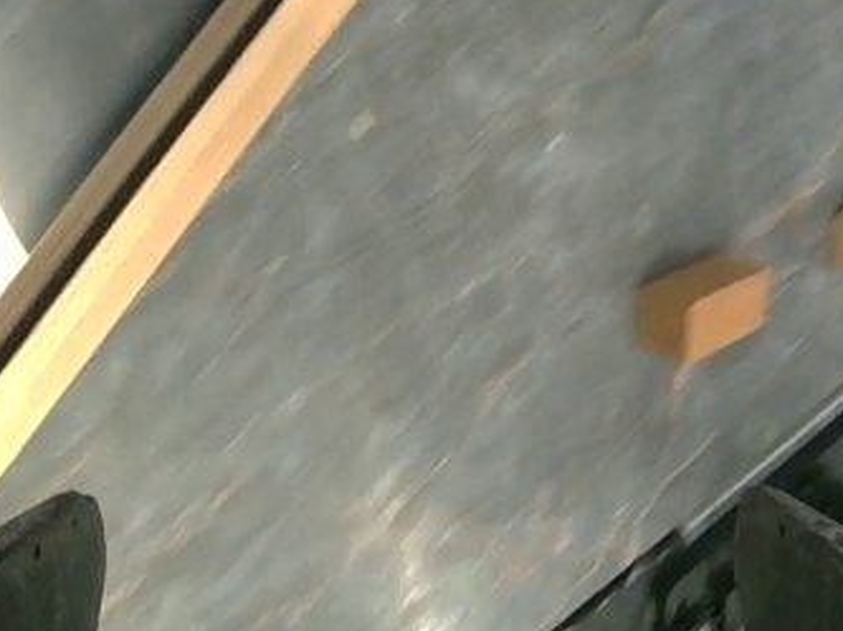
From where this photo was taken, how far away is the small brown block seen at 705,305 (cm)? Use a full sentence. From the viewpoint of this photo, the small brown block seen at 705,305 is 39.6 cm away.
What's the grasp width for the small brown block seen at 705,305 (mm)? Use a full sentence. For the small brown block seen at 705,305, the width is 32 mm.
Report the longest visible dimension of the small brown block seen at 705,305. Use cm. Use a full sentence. The estimate for the length of the small brown block seen at 705,305 is 5.5 cm.
